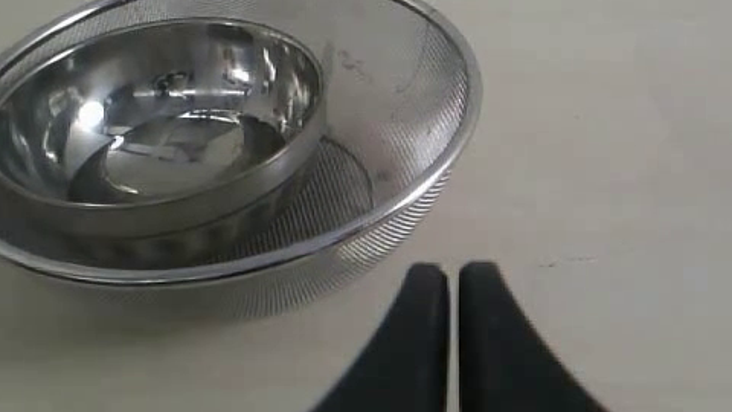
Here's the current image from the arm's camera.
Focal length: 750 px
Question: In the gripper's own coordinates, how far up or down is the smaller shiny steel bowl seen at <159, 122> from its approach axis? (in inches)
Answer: The gripper should go 1.8 inches down.

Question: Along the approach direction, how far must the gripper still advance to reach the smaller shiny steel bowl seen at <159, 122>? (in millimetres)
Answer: About 208 millimetres along the axis.

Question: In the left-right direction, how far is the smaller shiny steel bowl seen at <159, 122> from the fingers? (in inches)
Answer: 5.1 inches left, approximately.

